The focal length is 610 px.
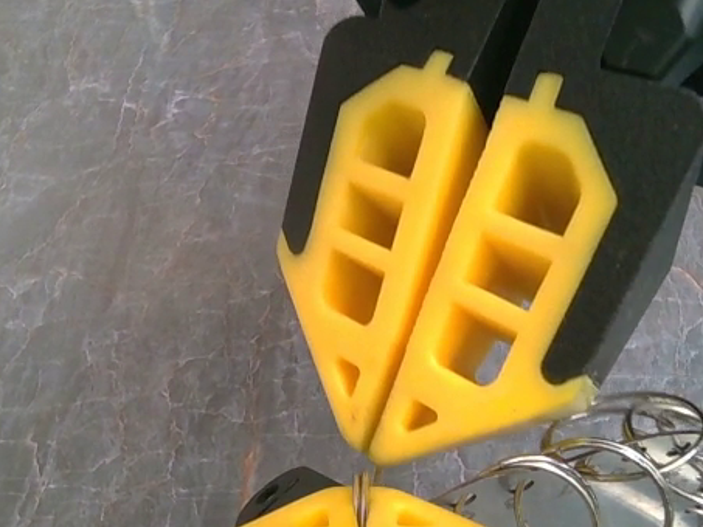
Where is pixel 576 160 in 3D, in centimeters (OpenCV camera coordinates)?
(2.9, -1.3, 7.8)

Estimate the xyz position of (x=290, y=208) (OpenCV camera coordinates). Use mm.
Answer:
(-10, -9, 103)

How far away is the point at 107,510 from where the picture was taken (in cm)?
23.5

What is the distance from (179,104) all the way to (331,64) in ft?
0.991

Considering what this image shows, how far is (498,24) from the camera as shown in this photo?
3.43 inches

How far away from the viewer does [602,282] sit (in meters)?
0.078

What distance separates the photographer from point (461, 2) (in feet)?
0.291

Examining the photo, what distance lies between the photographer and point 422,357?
0.092 m

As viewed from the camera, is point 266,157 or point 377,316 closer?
point 377,316

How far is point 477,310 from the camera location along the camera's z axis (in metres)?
0.087

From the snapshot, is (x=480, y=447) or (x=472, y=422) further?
(x=480, y=447)

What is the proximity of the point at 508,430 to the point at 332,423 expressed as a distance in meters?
0.169

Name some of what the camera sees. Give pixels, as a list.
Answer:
- keyring (588, 496)

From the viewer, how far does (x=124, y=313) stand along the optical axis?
0.289 m

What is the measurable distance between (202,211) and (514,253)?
258 mm

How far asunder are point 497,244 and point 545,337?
0.048ft

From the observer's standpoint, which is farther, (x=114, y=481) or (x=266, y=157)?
(x=266, y=157)

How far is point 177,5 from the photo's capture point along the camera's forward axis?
437 mm
